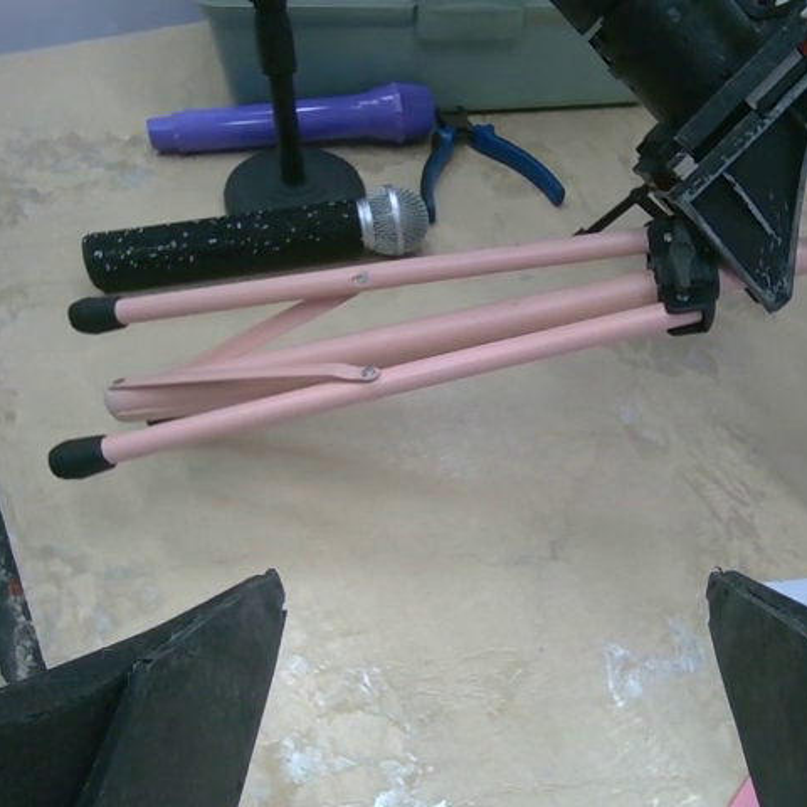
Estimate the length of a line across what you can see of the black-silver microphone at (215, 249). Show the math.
Actual size ≈ 23.2 cm
Opposite edges: (86, 270), (427, 215)
Size in pixels = √((427 - 86)² + (270 - 215)²) = 345 px
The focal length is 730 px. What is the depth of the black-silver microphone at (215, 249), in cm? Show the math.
Depth = focal length · actual size / size in pixels = 730 · 23.2 / 345 = 49.1 cm
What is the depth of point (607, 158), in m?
0.67
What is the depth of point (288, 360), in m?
0.34
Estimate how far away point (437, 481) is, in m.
0.44
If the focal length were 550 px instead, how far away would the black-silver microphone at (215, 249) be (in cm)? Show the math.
Depth = focal length · actual size / size in pixels = 550 · 23.2 / 345 = 37.0 cm
